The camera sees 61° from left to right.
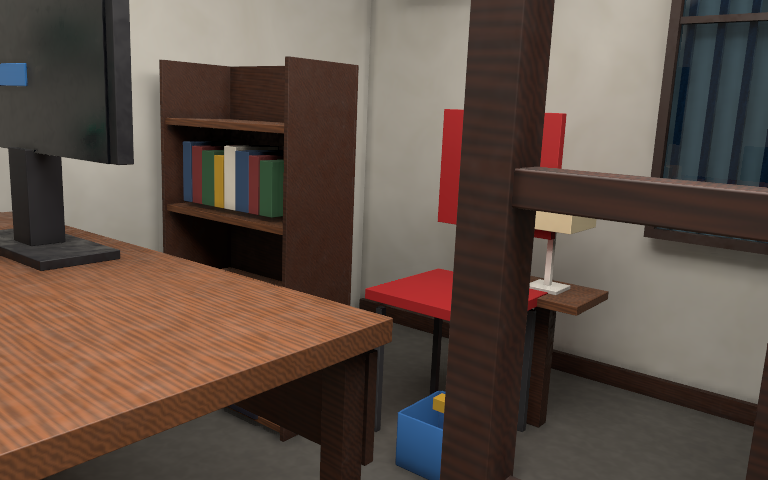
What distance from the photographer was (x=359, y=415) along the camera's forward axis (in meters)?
1.19

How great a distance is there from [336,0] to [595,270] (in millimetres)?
1755

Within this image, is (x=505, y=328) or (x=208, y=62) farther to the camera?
(x=208, y=62)

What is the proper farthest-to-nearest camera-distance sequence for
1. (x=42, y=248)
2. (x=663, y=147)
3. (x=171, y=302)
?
(x=663, y=147)
(x=42, y=248)
(x=171, y=302)

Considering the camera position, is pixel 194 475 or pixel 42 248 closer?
pixel 42 248

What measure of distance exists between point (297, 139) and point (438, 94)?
1.33 meters

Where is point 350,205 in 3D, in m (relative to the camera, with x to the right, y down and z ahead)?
(-0.116, -0.120, 2.286)

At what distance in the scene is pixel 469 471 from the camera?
1.804 feet

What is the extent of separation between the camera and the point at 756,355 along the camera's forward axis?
2460 mm

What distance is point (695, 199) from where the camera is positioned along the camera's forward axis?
41.9cm

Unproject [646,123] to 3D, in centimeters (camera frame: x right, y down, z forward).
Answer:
(104.0, -46.1, 260.5)

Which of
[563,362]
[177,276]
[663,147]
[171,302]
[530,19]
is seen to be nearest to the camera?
[530,19]

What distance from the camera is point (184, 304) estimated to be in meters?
1.19

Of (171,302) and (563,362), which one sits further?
(563,362)

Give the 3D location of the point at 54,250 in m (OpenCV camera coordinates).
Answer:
(-0.739, 0.024, 1.475)

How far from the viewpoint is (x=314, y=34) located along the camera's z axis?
3.10m

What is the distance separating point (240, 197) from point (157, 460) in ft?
2.91

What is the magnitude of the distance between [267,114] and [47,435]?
6.299ft

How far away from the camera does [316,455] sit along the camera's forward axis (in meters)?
2.13

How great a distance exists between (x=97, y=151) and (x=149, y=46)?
131.9 cm

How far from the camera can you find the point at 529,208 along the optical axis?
1.614 ft

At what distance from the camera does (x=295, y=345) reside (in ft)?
3.32

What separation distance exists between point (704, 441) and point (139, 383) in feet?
7.04
